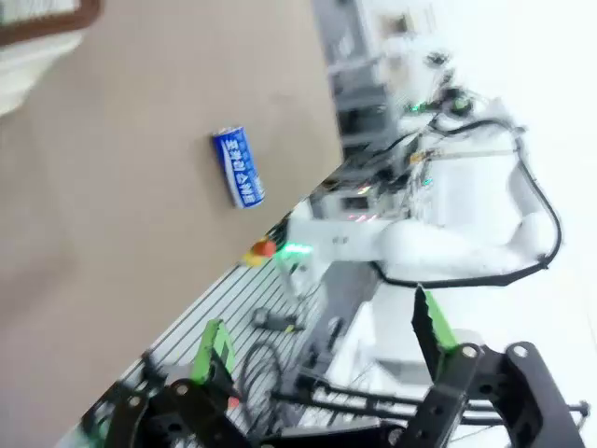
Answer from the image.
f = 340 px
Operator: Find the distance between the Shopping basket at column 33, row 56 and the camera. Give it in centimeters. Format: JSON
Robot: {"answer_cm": 14.6}
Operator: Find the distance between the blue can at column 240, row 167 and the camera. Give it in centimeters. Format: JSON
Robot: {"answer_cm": 52.6}
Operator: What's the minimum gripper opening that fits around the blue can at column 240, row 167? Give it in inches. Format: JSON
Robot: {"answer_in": 2.0}
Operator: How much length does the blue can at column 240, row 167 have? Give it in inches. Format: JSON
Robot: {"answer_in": 5.2}
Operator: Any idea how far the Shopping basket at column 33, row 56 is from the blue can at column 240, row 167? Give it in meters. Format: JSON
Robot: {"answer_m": 0.388}
